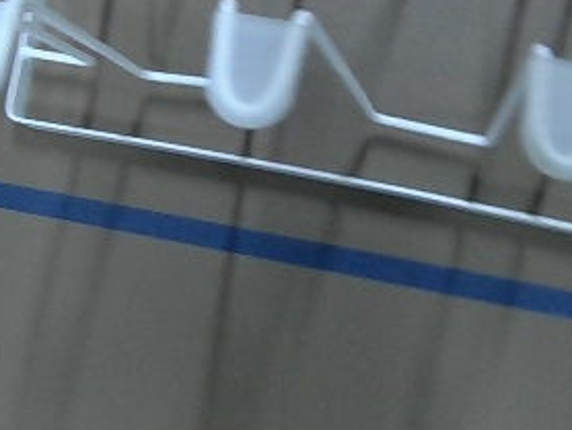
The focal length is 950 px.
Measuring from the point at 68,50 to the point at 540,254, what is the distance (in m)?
0.194

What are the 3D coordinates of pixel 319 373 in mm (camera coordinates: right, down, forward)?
(12, 58, 355)

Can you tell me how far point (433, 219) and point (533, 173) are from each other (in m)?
0.041

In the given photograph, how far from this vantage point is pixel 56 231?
1.202ft

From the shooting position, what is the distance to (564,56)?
0.353 m

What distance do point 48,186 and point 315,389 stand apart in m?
0.128

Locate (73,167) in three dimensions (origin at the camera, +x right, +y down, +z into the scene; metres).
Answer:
(-0.083, -0.018, 0.367)

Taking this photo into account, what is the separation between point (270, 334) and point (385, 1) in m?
0.133

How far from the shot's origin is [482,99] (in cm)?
35.5

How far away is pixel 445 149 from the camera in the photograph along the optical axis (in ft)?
1.166

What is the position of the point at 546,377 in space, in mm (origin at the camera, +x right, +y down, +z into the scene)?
(93, 58, 348)

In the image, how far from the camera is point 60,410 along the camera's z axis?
0.362m

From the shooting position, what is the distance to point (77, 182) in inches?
14.44

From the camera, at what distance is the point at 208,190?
1.188 ft

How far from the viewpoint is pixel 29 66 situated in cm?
36.8

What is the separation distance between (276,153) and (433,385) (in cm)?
10.3

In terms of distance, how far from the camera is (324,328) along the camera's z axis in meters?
0.356

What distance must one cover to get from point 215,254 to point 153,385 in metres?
0.054
